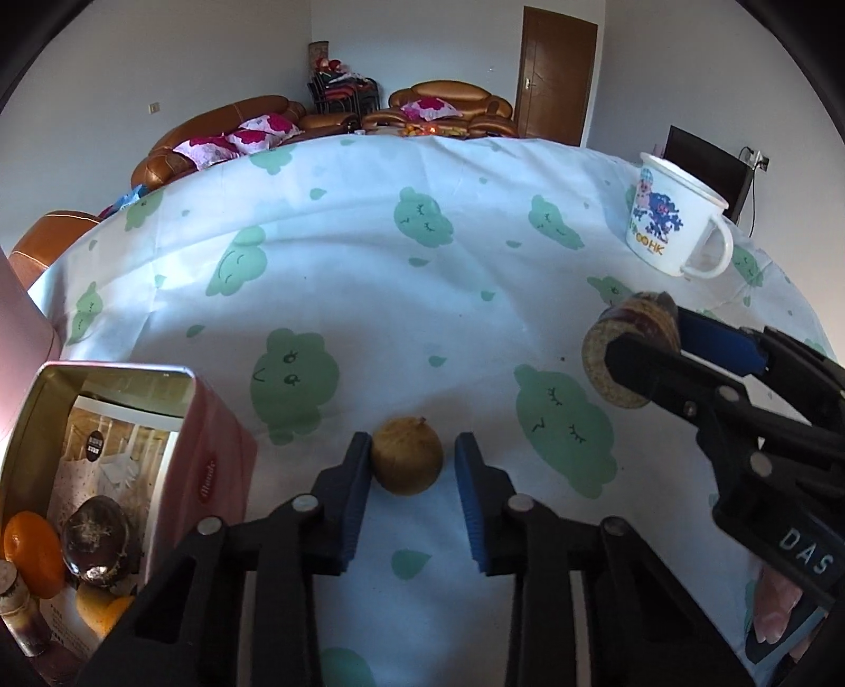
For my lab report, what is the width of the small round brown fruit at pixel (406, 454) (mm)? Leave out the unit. 25
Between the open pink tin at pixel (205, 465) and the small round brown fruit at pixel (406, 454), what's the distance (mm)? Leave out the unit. 68
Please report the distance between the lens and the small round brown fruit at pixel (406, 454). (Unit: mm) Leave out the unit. 102
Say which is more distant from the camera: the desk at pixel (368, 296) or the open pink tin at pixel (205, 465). desk
